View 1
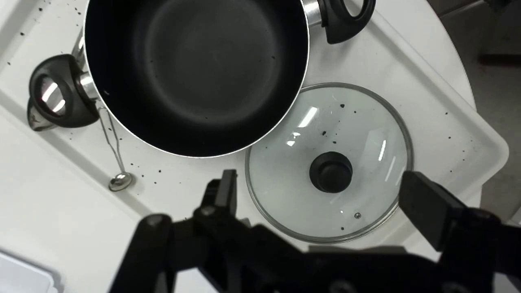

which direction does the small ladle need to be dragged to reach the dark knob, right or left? right
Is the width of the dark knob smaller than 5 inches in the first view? yep
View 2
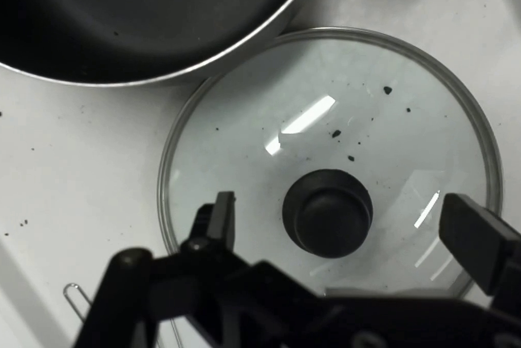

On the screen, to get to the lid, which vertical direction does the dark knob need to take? up
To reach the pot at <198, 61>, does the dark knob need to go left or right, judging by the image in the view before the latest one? left
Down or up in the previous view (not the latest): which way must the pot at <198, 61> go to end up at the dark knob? down
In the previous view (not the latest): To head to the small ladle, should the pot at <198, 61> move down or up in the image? down
